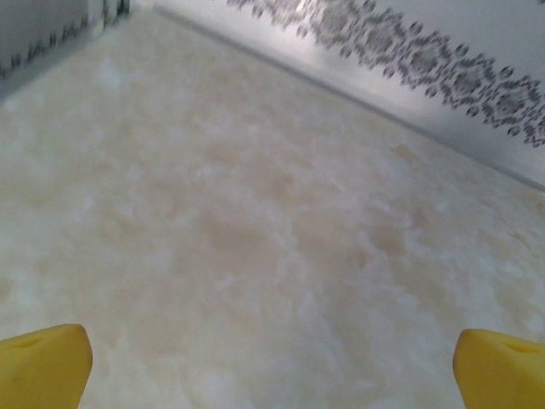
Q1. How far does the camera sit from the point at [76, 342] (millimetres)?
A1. I'd estimate 87 mm.

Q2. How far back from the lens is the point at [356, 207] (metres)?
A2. It's 0.354 m away.

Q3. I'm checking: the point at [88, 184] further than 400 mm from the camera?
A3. No.

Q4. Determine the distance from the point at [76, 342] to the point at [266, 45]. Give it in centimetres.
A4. Around 46.3 cm, point to point.

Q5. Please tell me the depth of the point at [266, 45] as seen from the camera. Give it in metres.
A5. It's 0.480 m away.

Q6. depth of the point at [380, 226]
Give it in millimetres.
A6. Approximately 349 mm.

